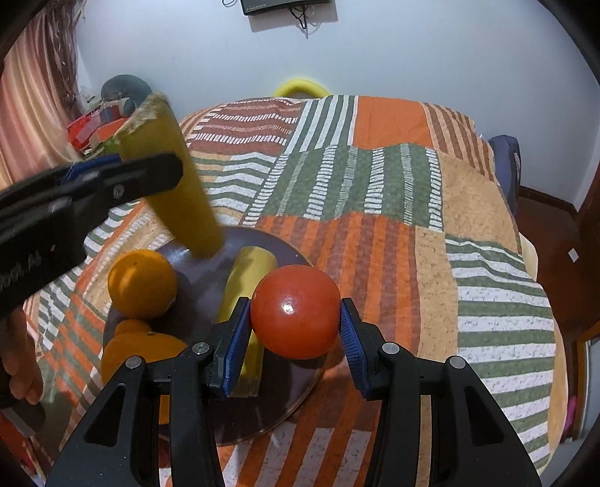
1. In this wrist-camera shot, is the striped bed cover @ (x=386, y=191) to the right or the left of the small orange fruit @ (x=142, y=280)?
right
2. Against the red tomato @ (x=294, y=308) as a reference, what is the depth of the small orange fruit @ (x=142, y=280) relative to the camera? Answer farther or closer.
farther
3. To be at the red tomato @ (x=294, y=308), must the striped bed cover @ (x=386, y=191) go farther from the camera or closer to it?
closer
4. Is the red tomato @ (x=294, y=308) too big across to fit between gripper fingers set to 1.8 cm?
yes
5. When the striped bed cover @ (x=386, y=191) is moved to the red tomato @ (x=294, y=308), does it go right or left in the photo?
left
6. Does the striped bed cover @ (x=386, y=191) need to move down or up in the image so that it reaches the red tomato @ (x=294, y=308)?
down
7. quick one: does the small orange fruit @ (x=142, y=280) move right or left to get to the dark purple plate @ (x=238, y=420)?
right
